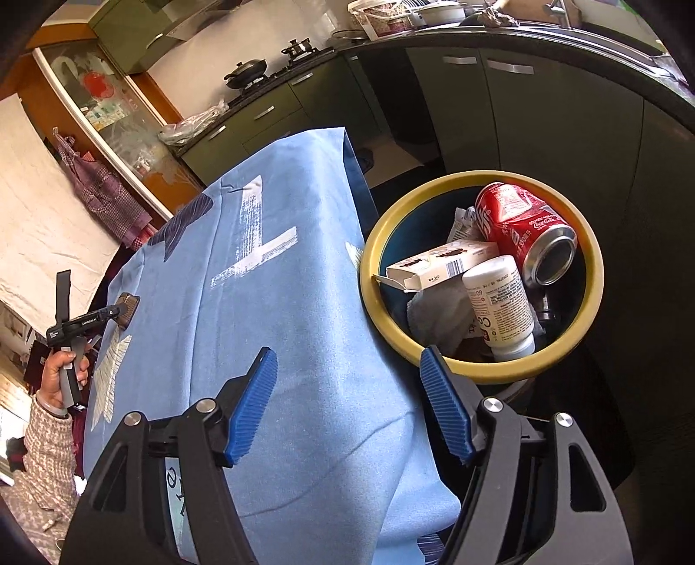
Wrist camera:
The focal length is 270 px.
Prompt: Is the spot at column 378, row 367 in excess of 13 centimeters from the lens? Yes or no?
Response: yes

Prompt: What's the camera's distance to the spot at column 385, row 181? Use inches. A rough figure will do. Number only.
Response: 56

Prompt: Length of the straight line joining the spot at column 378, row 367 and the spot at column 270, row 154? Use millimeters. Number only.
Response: 375

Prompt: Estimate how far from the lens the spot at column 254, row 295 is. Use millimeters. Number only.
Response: 232

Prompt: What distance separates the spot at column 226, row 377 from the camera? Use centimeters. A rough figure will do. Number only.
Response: 19

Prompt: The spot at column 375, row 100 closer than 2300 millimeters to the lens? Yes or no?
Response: yes

